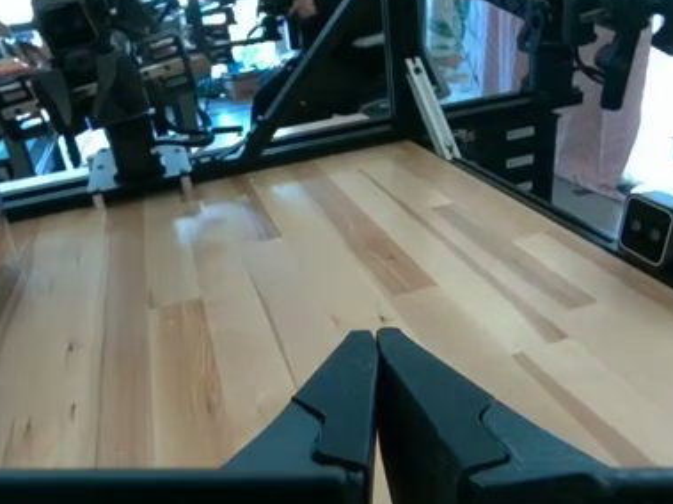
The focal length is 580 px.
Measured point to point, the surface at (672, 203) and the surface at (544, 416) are 19.9cm apart.
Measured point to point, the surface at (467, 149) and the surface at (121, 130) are 47.3cm apart.
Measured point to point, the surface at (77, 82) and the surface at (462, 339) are 43.0cm apart.
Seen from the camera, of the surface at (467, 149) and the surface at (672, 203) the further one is the surface at (467, 149).
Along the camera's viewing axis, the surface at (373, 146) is 79.5cm out.
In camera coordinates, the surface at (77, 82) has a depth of 54.3cm.
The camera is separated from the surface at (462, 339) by 38.5cm.
